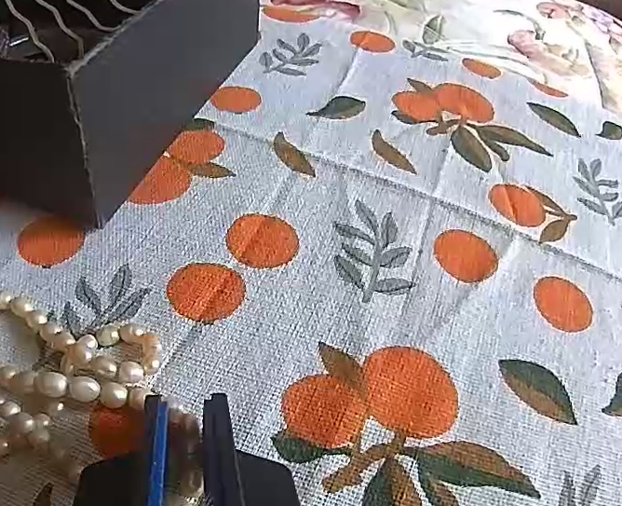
distance from point (617, 309) to point (315, 486) in millimetres? Leave out the unit. 116
distance from point (353, 344) to point (290, 370) in millimetres? Leave out the unit. 18
distance from point (406, 279) to point (392, 263) in millimetres? Leave out the unit. 7
